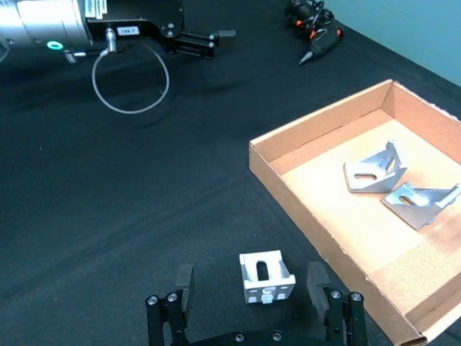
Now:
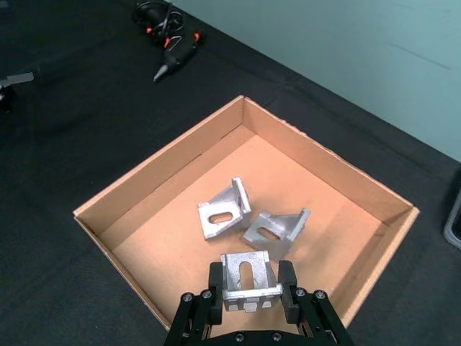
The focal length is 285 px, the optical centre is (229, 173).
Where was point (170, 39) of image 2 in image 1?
[316, 32]
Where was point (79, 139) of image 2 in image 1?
[236, 99]
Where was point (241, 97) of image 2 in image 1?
[390, 81]
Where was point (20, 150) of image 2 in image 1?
[190, 99]
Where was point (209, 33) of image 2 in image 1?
[346, 32]
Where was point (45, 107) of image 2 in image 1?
[208, 72]
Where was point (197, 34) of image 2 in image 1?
[338, 31]
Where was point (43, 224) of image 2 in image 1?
[210, 154]
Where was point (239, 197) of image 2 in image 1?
[392, 160]
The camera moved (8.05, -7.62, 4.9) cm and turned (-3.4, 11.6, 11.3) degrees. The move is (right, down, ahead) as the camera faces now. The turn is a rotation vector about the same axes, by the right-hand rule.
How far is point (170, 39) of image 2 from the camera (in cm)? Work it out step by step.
In image 1: (316, 32)
Lens distortion: small
With the camera's turn undone = (316, 32) rotated by (3.4, -11.6, -11.3) degrees = (227, 6)
Shift in x = 227 − 170 = 57 px
Pixels from centre = 227 − 229 = -2 px
Depth = (focal length × move right − pixels from centre × move ahead) ÷ shift = (285 × 8.05 − (-2) × 4.9) ÷ 57 = (2294.25 − (-9.8)) ÷ 57 = 2304.05 ÷ 57 = 40.4 cm
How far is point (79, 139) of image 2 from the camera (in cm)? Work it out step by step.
In image 1: (236, 99)
Lens distortion: small
With the camera's turn undone = (236, 99) rotated by (3.4, -11.6, -11.3) degrees = (161, 85)
Shift in x = 161 − 79 = 82 px
Pixels from centre = 161 − 229 = -68 px
Depth = (focal length × move right − pixels from centre × move ahead) ÷ shift = (285 × 8.05 − (-68) × 4.9) ÷ 82 = (2294.25 − (-333.2)) ÷ 82 = 2627.45 ÷ 82 = 32.0 cm
